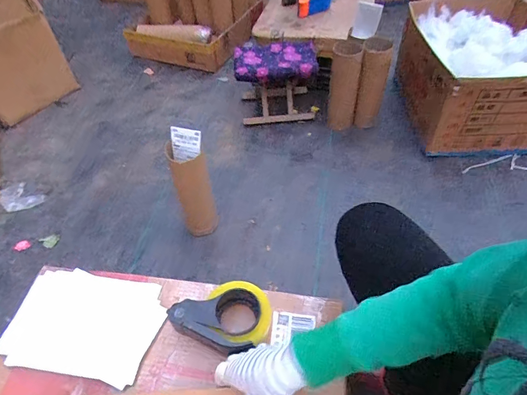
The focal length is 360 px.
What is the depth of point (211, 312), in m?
0.582
